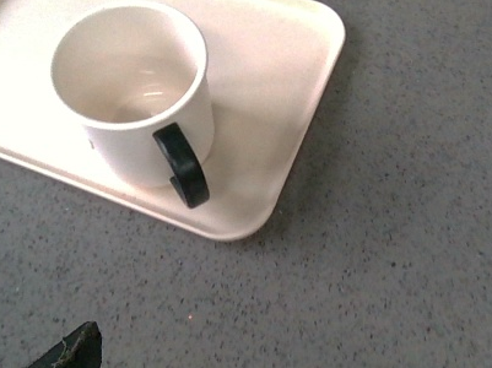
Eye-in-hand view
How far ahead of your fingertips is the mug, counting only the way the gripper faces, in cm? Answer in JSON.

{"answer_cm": 27.6}

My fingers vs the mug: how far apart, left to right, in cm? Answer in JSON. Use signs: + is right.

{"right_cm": -10.3}

